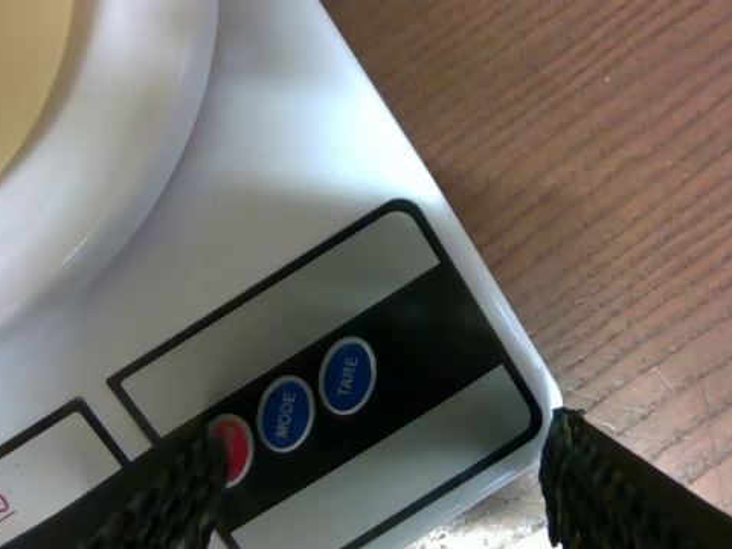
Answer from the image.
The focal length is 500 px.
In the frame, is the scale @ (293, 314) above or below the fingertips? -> Above.
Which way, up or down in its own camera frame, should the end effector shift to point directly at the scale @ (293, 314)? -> Up.
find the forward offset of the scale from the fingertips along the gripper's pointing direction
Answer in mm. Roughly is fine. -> Approximately 11mm.
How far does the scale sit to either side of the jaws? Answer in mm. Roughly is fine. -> 16mm to the left.
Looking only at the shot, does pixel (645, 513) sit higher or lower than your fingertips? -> Lower.
